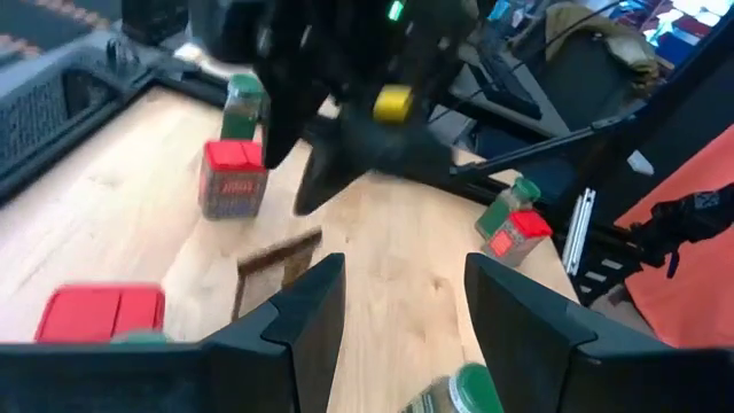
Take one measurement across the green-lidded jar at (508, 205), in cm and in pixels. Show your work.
Actual span ≈ 11.0 cm
Edge pixels: (479, 231), (534, 184)
Apparent span = √((534 − 479)² + (231 − 184)²) = 72 px
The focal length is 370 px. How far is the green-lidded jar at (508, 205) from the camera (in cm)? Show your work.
Distance = focal length × actual span ÷ apparent span = 370 × 11.0 ÷ 72 = 56.5 cm
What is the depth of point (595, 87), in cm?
169.1
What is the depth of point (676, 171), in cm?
212.1
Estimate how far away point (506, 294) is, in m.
0.081
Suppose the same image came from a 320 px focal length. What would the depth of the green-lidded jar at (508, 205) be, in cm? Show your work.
Distance = focal length × actual span ÷ apparent span = 320 × 11.0 ÷ 72 = 48.9 cm
